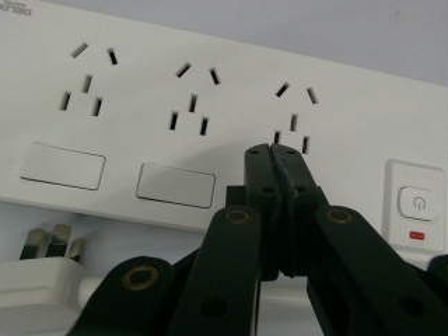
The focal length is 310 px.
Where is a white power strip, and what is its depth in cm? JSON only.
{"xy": [114, 108], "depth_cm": 12.4}
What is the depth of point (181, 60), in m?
0.13
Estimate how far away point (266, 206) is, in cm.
8.0
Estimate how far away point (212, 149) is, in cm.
12.6
